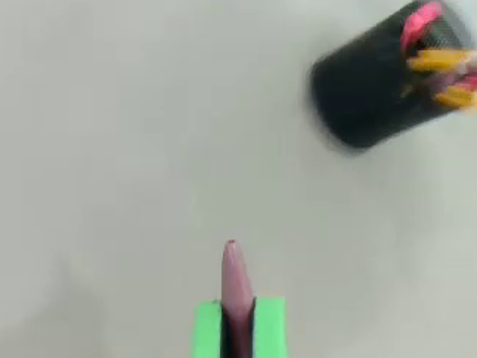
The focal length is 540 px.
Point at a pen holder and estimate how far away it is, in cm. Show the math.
Position in the image: (368, 92)
Endpoints: (367, 31), (423, 121)
Size in pixels = √((423 − 367)² + (121 − 31)²) = 106 px
Physical size ≈ 7.3 cm
Depth = focal length × physical size ÷ size in pixels = 540 × 7.3 ÷ 106 = 37.2 cm
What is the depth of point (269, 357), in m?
0.130
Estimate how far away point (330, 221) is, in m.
0.381
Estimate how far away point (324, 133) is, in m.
0.397
